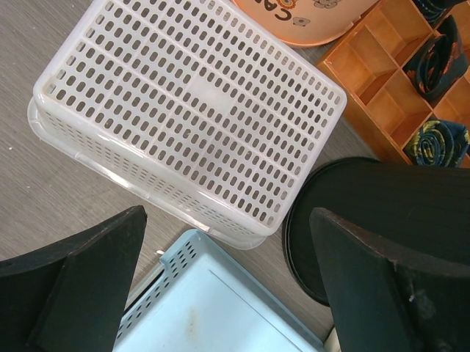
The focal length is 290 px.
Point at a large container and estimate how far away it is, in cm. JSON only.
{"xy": [173, 97], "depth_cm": 28.8}
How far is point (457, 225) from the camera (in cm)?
21.3
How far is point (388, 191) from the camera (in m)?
0.295
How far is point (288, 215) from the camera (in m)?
0.412
